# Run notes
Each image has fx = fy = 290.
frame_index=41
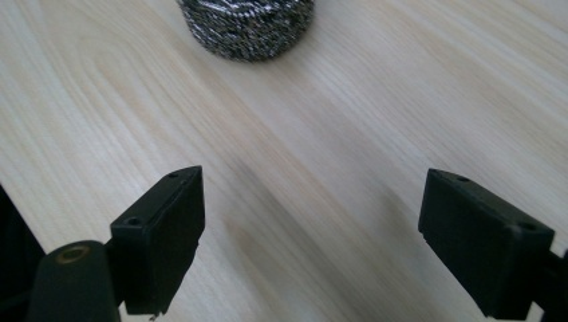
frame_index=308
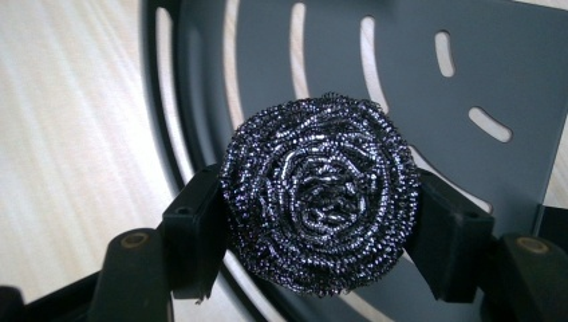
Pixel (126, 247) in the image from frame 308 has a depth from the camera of six centimetres.
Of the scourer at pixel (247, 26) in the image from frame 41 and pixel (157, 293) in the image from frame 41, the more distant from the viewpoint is the scourer at pixel (247, 26) in the image from frame 41.
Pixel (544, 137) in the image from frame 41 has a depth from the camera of eleven centimetres.
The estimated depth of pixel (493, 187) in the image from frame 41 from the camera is eleven centimetres.
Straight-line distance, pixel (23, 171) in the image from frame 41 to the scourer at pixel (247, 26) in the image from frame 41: twelve centimetres.
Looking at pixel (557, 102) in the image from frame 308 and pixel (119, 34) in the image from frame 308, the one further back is pixel (119, 34) in the image from frame 308.
